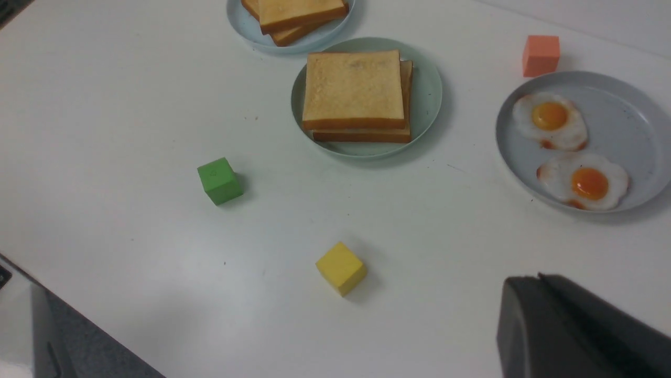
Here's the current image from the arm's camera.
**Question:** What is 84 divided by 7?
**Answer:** 12

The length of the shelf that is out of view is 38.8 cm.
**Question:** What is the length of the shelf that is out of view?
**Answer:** 38.8 cm

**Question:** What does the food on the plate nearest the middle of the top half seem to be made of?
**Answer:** It seems to be made of slices of bread, or a toy version of them.

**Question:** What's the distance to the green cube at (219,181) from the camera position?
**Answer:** ~52.7 centimeters

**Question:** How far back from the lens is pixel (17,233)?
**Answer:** ~56.7 centimeters

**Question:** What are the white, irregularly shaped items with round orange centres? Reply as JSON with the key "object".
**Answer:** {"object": "fried eggs"}

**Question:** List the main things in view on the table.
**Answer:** Plates, bread slices, fried eggs and small coloured blocks

